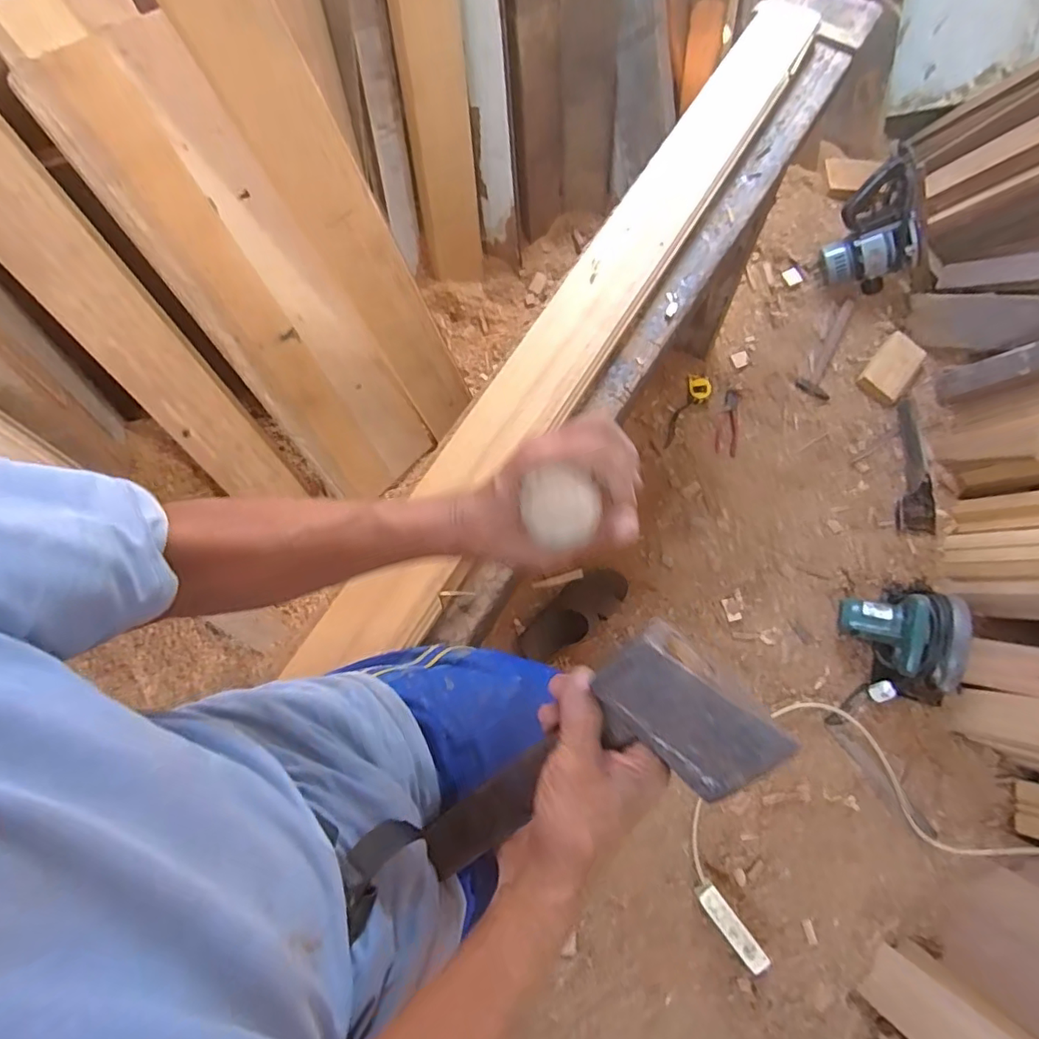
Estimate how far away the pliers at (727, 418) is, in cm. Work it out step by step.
Edge pixels: (735, 388), (729, 456)
True size parallel to the image plane ≈ 17.1 cm
Size in the image = √((735 - 729)² + (456 - 388)²) = 68 px
Focal length ≈ 570 px
Distance = focal length × true size / size in the image = 570 × 17.1 / 68 = 143.3 cm
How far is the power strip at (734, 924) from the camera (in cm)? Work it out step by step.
Edge pixels: (700, 886), (765, 972)
True size parallel to the image plane ≈ 19.9 cm
Size in the image = √((765 - 700)² + (972 - 886)²) = 108 px
Distance = focal length × true size / size in the image = 570 × 19.9 / 108 = 105.0 cm
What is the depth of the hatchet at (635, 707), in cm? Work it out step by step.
Edge pixels: (440, 876), (691, 645)
True size parallel to the image plane ≈ 24.7 cm
Size in the image = √((691 - 440)² + (876 - 645)²) = 341 px
Distance = focal length × true size / size in the image = 570 × 24.7 / 341 = 41.3 cm
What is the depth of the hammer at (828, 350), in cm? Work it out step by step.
Edge pixels: (849, 298), (820, 402)
True size parallel to the image plane ≈ 27.4 cm
Size in the image = √((849 - 820)² + (402 - 298)²) = 108 px
Distance = focal length × true size / size in the image = 570 × 27.4 / 108 = 144.6 cm
